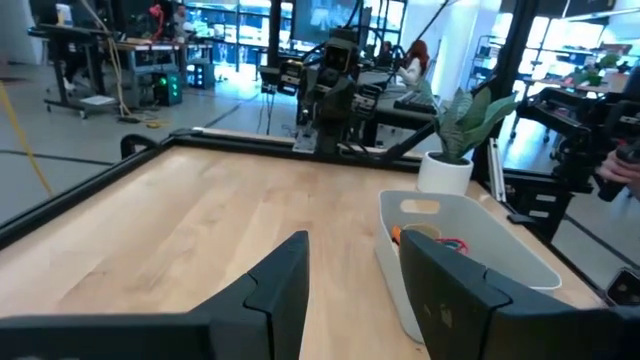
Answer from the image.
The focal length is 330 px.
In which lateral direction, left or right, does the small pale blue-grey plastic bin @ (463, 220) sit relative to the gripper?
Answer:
Right
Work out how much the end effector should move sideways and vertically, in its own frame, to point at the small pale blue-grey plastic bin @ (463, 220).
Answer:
18.9 cm to the right / 15.0 cm down
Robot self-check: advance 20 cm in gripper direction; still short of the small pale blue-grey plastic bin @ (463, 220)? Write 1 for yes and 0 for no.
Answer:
1
